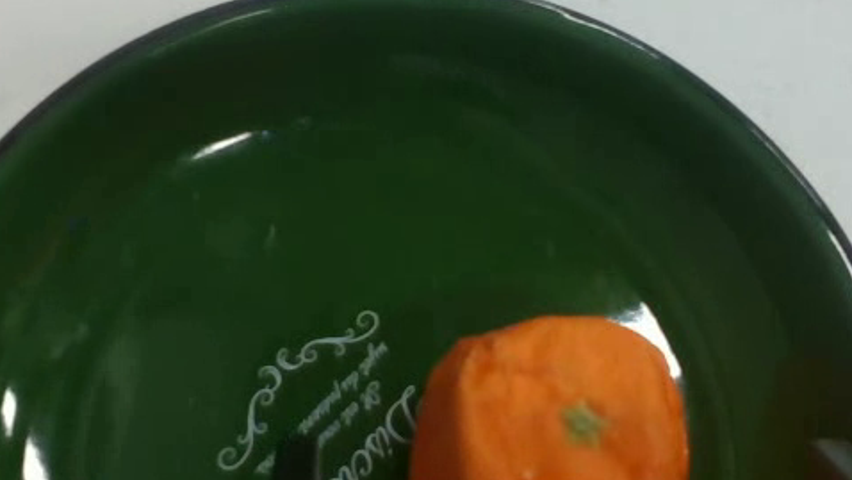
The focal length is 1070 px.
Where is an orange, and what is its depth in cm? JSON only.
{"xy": [555, 461], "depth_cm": 21.7}
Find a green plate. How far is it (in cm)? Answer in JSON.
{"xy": [164, 256], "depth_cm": 26.9}
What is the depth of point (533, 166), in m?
0.278
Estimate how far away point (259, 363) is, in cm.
26.3
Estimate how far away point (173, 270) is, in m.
0.269
